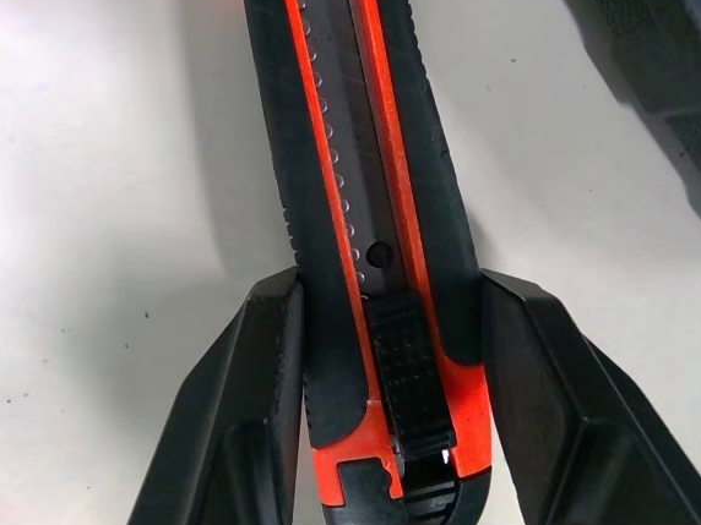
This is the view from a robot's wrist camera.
The spot at 533,293 lies at a distance from the knife at 364,209 of about 3.5 cm.
The knife at 364,209 has a depth from the camera of 9.4 cm.
The image puts the spot at 661,63 at a depth of 9.8 cm.
In camera coordinates, the spot at 409,92 has a depth of 9.4 cm.
As far as I can tell, the spot at 445,261 is 9.4 cm from the camera.
From the spot at 445,261 to the spot at 309,50 it is 4.9 cm.
The camera is separated from the spot at 309,50 by 9.2 cm.
The distance between the lens and the spot at 533,293 is 8.3 cm.
